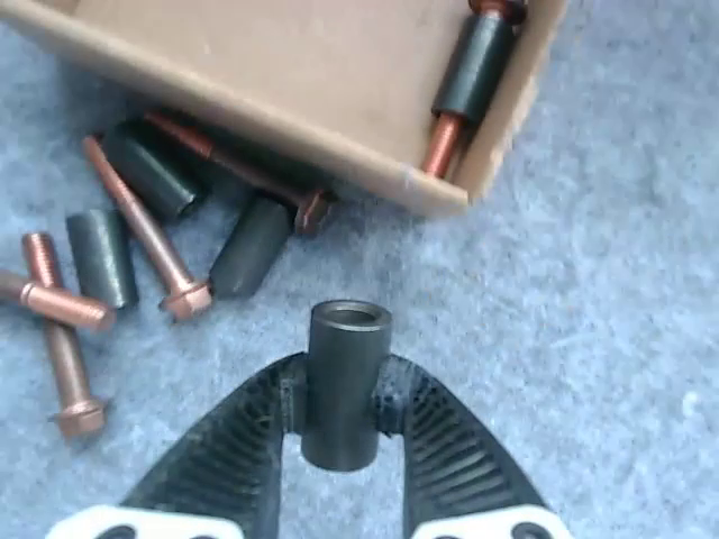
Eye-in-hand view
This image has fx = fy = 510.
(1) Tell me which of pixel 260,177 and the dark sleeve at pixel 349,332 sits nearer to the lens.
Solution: Closer: the dark sleeve at pixel 349,332
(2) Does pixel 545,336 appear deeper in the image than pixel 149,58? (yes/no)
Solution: Yes
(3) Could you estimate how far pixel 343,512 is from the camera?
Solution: About 19.2cm from the camera.
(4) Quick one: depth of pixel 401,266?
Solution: I'd say 19.1cm.
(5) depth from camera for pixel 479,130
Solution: It's roughly 17.6cm from the lens.
